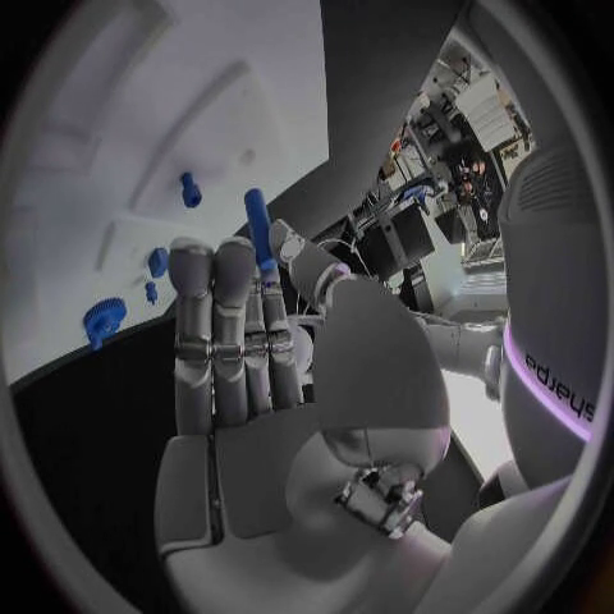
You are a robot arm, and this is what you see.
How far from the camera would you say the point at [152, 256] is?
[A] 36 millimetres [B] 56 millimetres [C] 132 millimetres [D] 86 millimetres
C
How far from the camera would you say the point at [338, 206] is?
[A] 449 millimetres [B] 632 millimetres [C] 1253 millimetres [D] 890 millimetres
A
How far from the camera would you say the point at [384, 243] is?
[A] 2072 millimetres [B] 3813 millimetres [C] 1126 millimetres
C
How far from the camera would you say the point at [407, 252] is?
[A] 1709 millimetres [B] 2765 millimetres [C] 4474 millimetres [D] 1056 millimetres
D
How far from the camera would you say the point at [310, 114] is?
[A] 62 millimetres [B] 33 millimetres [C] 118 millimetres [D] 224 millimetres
C
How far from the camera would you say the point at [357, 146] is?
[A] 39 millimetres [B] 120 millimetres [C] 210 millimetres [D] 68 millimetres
C
